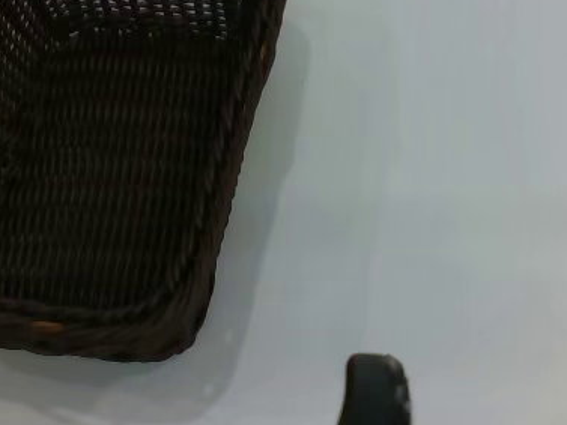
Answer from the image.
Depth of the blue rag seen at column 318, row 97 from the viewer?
I can't answer that: there isn't a blue rag in the photo.
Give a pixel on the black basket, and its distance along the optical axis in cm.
column 75, row 116, 59.7 cm
